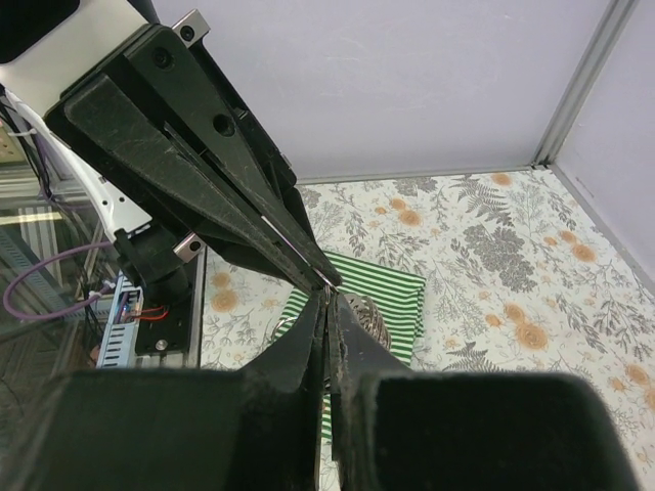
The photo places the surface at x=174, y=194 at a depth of 16.1 centimetres.
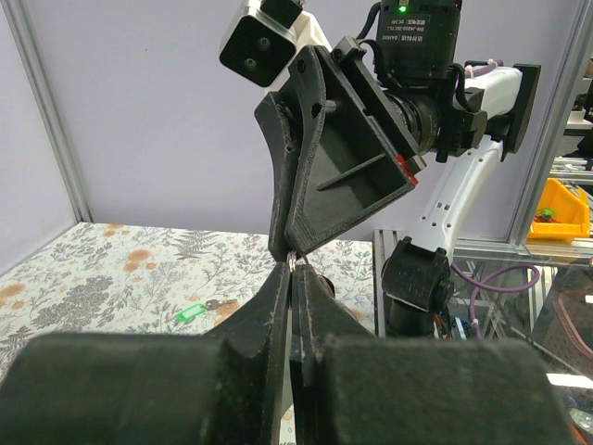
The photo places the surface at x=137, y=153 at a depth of 82.3 centimetres.
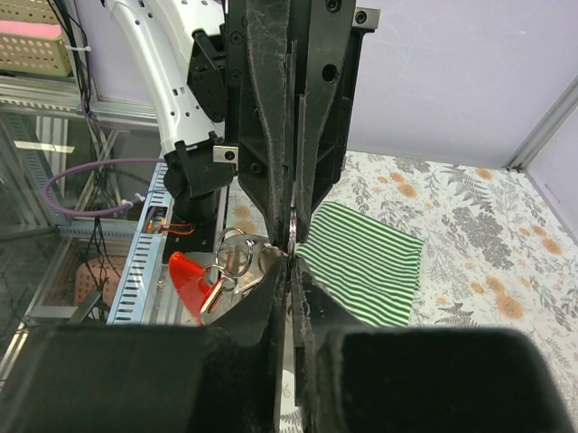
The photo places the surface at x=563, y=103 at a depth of 77.8 centimetres.
